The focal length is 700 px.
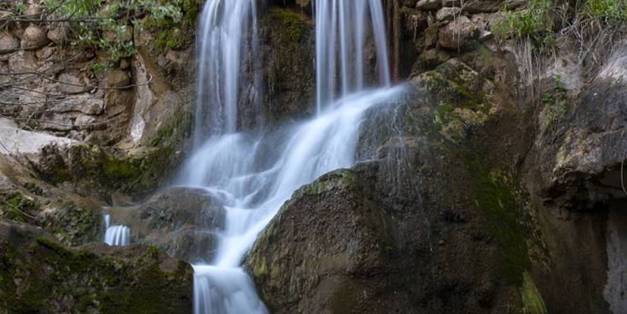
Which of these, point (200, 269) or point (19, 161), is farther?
point (19, 161)

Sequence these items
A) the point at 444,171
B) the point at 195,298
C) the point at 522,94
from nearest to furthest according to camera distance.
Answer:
the point at 195,298 → the point at 444,171 → the point at 522,94

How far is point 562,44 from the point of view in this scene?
7.53 meters

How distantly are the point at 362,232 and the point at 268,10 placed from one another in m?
4.85

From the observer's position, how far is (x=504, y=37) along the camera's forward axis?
7.89m

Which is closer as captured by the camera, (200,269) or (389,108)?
(200,269)

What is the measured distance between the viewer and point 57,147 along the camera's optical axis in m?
8.76

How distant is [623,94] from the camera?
6.29 meters

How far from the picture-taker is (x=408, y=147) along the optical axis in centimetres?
645

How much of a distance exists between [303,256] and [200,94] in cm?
431

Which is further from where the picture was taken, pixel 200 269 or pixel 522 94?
pixel 522 94

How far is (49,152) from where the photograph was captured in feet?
28.6

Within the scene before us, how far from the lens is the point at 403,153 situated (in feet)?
20.9

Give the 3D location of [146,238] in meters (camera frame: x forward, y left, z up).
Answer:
(6.67, 1.60, -0.78)

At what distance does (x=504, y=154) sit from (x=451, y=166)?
896mm

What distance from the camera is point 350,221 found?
5.61 meters

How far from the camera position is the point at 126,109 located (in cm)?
984

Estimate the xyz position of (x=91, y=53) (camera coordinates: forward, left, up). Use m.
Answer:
(10.11, 3.19, 1.48)

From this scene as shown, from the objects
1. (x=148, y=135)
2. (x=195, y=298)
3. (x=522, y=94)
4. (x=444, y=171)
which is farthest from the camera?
(x=148, y=135)

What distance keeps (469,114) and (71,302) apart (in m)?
4.30

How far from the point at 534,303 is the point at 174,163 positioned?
4872mm

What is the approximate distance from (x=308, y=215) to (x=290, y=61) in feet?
13.0

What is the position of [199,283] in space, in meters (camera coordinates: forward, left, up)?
(5.36, 0.87, -0.97)
